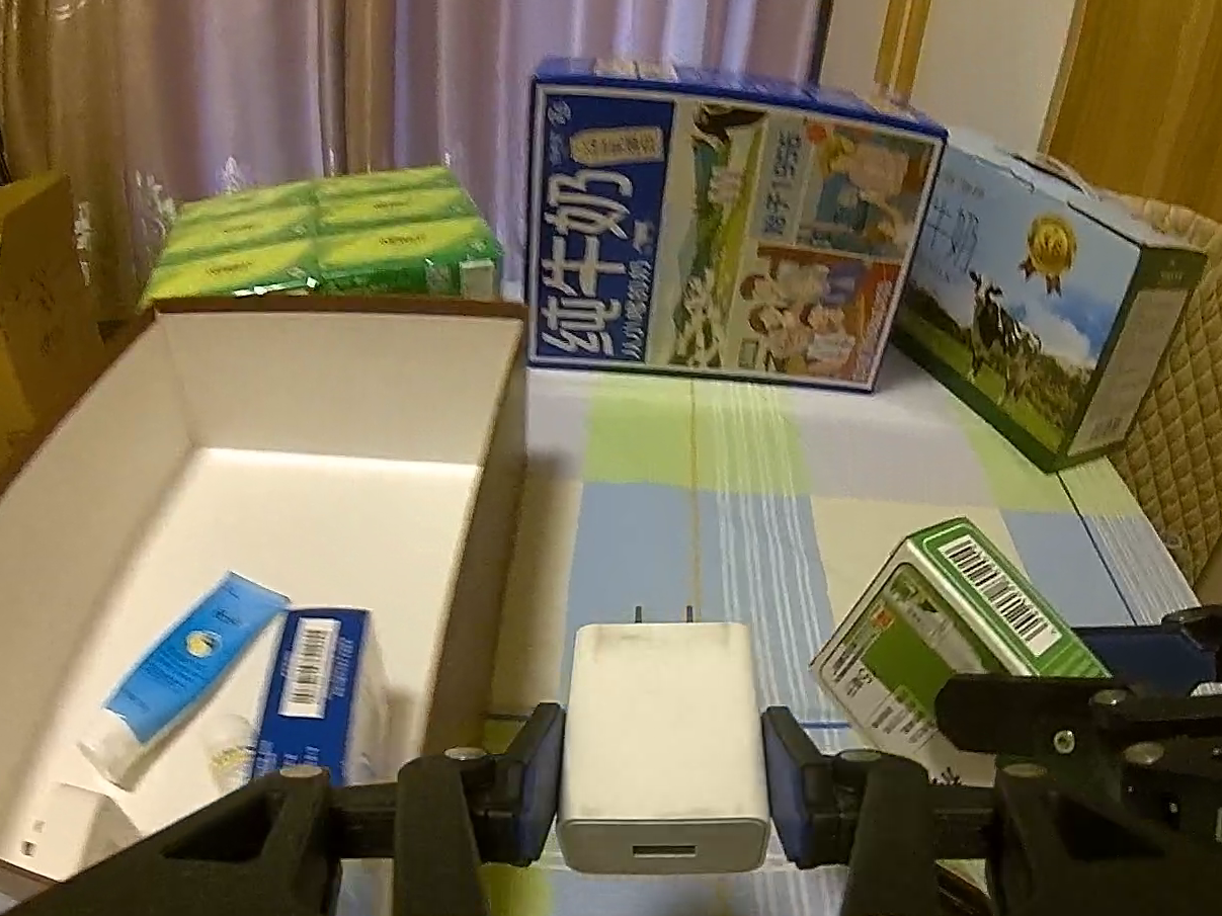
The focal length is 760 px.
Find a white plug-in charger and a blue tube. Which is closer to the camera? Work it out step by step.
White plug-in charger: pixel (661, 736), depth ≈ 13.9 cm
Blue tube: pixel (180, 665), depth ≈ 29.9 cm
Compare the depths: 13.9 < 29.9
Answer: white plug-in charger
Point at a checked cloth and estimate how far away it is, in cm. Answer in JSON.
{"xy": [747, 503], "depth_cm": 45.8}
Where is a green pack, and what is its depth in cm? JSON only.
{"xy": [322, 235], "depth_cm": 45.9}
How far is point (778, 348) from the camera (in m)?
0.54
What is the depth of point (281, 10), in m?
0.91
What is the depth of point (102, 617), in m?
0.32
